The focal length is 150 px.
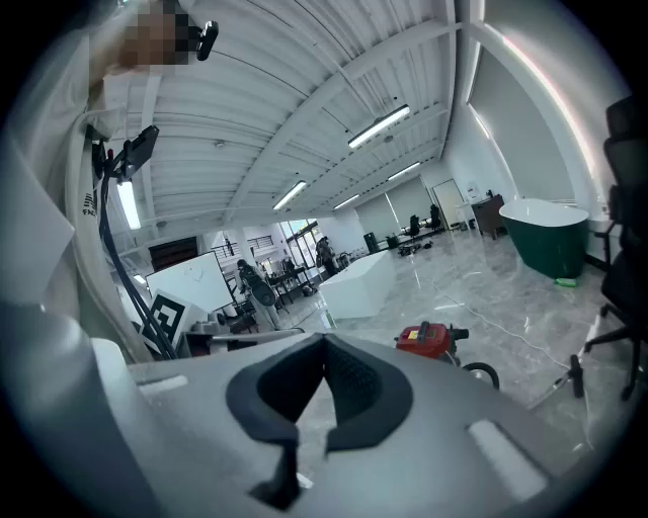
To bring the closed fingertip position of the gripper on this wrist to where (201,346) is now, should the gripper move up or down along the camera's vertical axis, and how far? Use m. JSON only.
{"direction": "down", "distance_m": 0.041}

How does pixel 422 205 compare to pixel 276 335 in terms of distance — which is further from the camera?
pixel 422 205

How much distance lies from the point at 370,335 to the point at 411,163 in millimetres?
5438

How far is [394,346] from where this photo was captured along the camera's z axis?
118.4 centimetres

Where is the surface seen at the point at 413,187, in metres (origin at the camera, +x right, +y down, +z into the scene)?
(3.159, -2.592, 4.852)

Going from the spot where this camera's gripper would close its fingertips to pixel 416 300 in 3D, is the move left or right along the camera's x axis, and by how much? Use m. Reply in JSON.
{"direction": "right", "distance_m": 1.139}

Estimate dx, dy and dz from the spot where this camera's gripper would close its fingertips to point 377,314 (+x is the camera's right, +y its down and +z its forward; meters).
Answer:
(0.663, 0.674, 1.775)

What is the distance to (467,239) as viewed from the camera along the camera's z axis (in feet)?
9.85

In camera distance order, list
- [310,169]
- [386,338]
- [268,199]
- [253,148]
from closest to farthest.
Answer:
1. [386,338]
2. [253,148]
3. [310,169]
4. [268,199]

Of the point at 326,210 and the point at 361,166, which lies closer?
the point at 361,166

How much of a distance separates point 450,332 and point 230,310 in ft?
14.40

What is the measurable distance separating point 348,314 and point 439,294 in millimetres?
1219

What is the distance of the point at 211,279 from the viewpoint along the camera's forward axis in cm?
204.7

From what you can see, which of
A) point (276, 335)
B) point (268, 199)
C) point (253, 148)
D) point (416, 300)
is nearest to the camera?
point (276, 335)

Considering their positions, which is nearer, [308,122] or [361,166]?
[308,122]

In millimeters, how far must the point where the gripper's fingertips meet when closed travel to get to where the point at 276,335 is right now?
83

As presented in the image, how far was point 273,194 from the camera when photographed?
3.72 metres

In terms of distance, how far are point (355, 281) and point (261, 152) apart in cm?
250.4

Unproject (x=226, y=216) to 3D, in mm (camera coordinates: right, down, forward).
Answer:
(-2554, -1085, 3405)

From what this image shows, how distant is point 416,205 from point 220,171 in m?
5.91

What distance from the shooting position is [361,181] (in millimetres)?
5058

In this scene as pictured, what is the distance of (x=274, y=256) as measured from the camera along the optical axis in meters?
5.01

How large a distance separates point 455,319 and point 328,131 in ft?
10.56

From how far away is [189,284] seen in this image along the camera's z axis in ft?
6.07

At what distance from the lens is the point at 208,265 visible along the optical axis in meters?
2.06

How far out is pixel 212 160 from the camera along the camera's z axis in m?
1.76

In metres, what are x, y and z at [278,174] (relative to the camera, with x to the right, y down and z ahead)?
(-1.035, -1.819, 2.980)
